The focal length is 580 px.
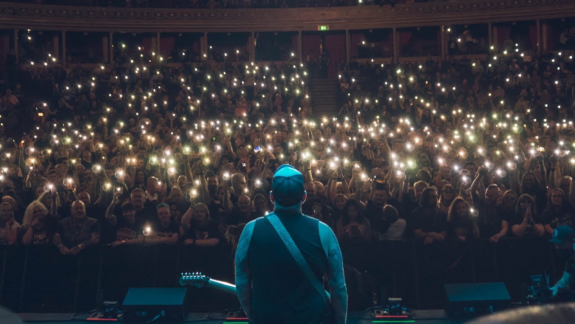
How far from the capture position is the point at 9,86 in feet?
78.1

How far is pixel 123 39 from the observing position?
103 feet

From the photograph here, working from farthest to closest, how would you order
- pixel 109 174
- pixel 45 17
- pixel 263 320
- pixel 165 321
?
pixel 45 17, pixel 109 174, pixel 165 321, pixel 263 320

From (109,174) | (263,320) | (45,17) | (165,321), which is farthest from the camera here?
(45,17)

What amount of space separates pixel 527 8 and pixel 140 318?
27164 mm

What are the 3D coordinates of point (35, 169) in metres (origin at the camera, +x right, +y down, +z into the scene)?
(-5.37, 0.17, 12.41)

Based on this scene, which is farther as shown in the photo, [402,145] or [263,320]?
[402,145]

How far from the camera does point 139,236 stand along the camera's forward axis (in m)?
8.60

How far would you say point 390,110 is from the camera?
20.0m

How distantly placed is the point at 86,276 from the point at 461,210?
5461 mm

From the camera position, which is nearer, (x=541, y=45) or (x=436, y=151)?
(x=436, y=151)

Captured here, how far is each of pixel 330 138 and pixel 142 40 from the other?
1942 centimetres

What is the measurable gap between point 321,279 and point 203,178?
6667mm

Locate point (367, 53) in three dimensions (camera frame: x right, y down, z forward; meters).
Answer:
(4.09, -5.51, 29.73)

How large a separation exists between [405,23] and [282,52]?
6625mm

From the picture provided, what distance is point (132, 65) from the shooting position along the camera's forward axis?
81.3 ft

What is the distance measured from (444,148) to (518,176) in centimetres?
229

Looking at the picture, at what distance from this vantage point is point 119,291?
27.2 feet

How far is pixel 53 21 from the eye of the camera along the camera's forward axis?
1166 inches

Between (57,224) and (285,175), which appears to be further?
(57,224)

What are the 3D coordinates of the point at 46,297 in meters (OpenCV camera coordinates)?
(-3.43, 1.92, 8.30)

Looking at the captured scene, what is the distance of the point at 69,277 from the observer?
27.4 ft

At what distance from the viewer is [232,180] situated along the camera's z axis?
9836 millimetres
